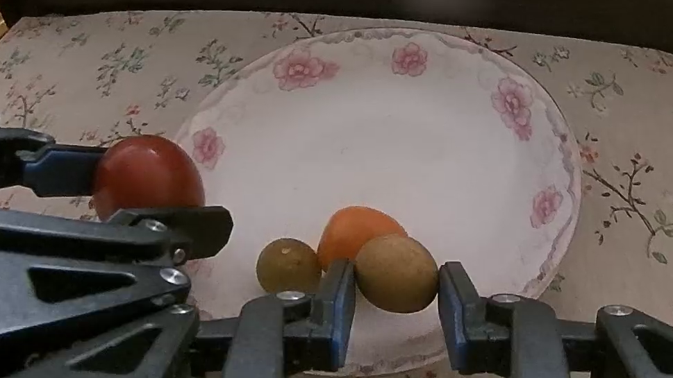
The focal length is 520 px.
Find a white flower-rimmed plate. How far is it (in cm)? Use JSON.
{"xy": [432, 130], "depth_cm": 25.6}
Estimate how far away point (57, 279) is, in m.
0.089
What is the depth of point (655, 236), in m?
0.212
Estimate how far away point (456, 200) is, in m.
0.228
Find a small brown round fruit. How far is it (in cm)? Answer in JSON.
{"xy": [397, 273], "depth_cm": 14.0}
